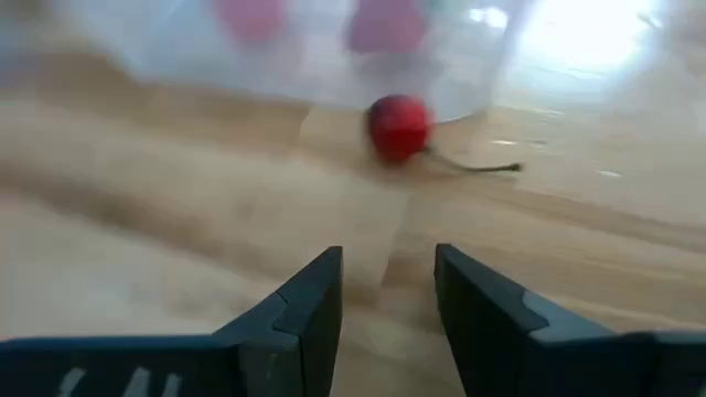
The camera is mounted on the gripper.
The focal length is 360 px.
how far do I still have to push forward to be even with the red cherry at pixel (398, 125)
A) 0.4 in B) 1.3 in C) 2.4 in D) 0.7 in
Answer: B)
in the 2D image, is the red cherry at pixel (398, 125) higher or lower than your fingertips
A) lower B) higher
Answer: B)
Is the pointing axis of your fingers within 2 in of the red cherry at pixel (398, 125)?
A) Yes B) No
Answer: A)
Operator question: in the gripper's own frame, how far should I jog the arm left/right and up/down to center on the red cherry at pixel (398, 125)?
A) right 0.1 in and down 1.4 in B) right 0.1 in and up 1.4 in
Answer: B)
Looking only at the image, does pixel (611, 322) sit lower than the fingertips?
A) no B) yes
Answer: B)
